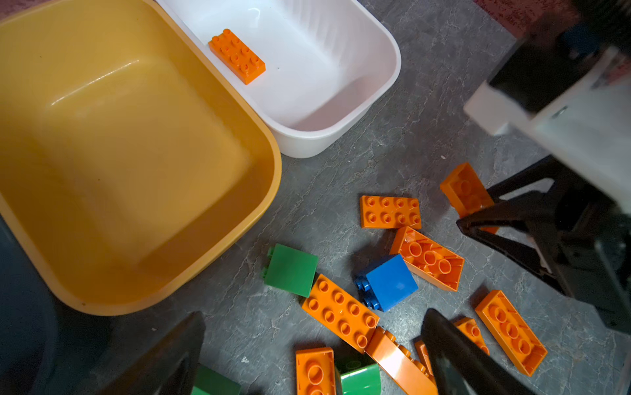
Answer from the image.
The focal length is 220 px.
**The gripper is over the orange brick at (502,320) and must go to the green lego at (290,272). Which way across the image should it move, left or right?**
left

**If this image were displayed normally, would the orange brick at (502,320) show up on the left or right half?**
right

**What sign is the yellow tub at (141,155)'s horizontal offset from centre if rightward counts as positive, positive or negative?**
negative

